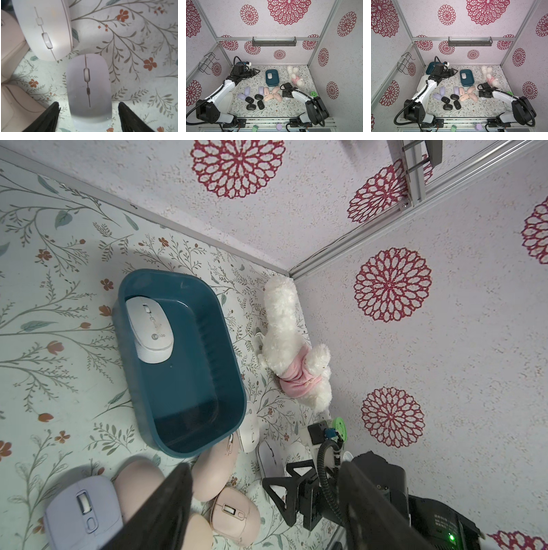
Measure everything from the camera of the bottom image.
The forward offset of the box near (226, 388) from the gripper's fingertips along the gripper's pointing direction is 26 centimetres.
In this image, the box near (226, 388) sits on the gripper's left.
